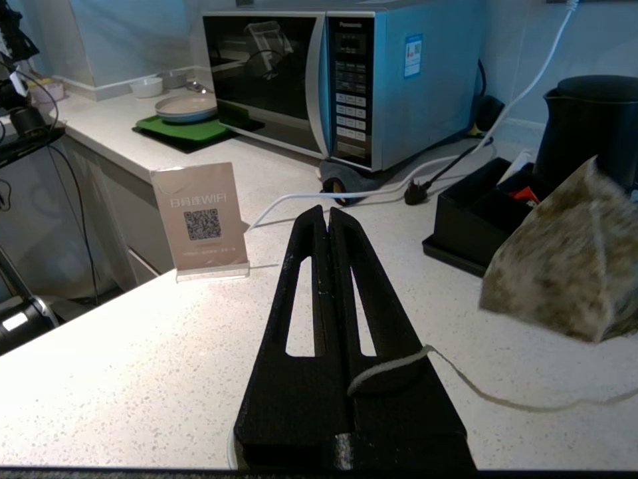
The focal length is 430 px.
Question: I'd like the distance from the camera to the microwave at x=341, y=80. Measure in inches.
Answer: About 28.7in from the camera.

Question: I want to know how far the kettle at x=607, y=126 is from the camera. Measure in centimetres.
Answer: 57.2cm.

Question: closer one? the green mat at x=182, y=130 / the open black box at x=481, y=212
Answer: Pretty sure it's the open black box.

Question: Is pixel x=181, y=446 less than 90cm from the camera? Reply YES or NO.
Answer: YES

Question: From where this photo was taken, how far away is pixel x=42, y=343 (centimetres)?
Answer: Somewhere near 49.0cm.

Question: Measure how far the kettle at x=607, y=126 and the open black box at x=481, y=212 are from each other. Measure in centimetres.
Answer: It's about 18.8cm.

